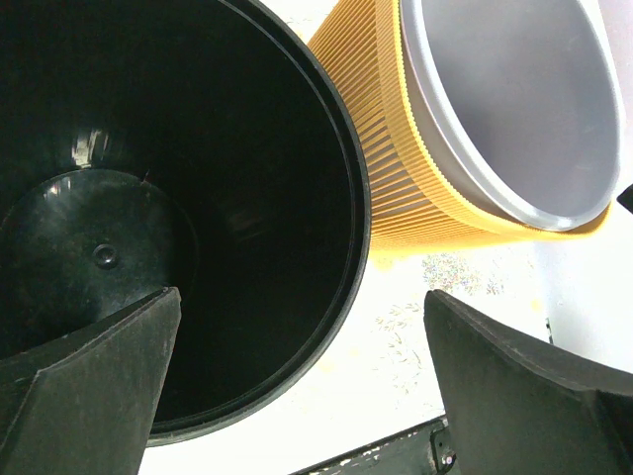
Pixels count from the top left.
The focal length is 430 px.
**depth from camera for the point at (187,391)
Answer in centimetres. Round it.**
22 centimetres

**How much distance lies between the point at (483,126) and the point at (209,293), point to point? Answer in centimetres. Round it.**
34 centimetres

**What's the camera's distance to the point at (483,126)? Answer in centimetres. Round it.**
47 centimetres

